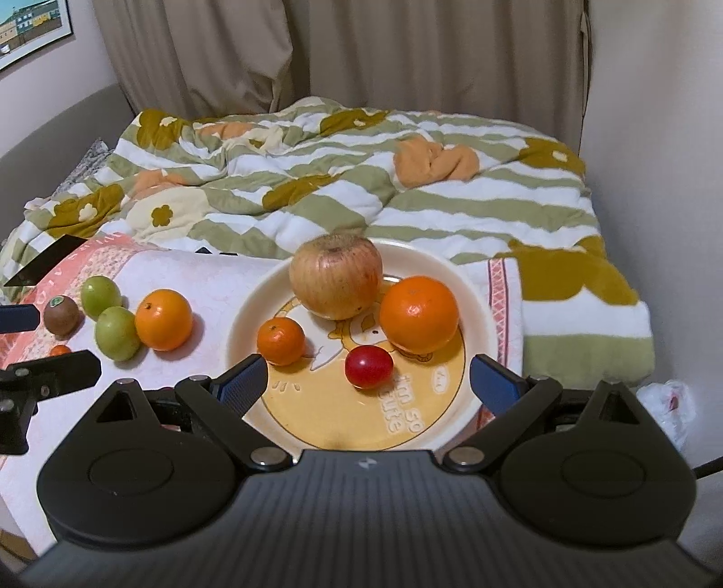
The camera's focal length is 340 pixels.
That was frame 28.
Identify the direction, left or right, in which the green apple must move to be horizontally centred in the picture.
right
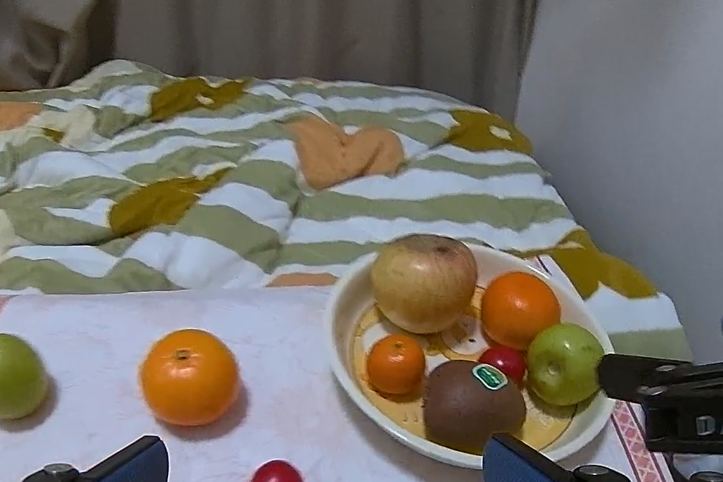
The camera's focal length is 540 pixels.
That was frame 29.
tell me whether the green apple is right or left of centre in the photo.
right
